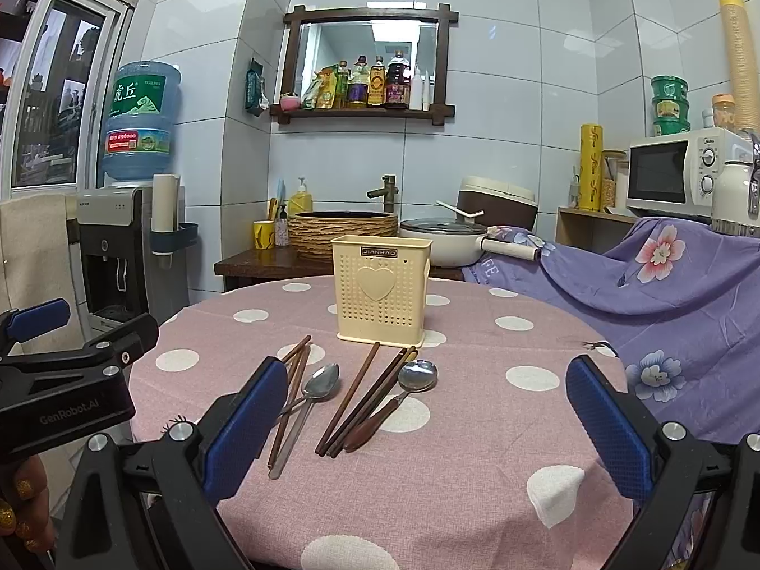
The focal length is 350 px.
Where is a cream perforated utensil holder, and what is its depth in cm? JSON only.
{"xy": [380, 273], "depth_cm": 48.5}
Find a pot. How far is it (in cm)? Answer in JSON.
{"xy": [457, 246], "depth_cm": 100.6}
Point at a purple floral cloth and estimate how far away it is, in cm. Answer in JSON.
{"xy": [688, 291], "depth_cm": 58.3}
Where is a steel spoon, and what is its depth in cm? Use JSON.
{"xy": [330, 372], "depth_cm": 36.8}
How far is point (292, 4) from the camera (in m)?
1.221
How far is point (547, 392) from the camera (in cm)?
38.1
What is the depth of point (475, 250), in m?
1.028
